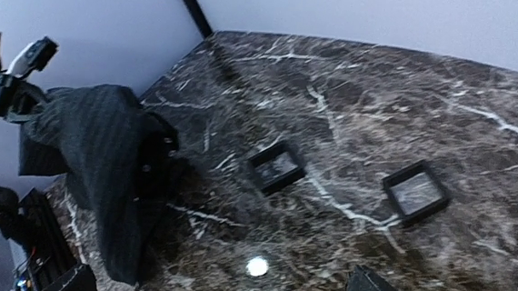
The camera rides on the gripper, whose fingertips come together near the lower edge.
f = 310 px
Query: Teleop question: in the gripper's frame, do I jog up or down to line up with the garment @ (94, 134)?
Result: Down.
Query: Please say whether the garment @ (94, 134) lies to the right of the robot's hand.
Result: No.
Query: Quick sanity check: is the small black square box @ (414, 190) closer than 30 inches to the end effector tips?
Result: Yes.
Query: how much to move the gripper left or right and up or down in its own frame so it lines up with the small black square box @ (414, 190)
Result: Right by 9.7 inches / down by 5.2 inches.
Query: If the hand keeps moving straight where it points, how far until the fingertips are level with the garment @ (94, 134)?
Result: 10.1 inches.
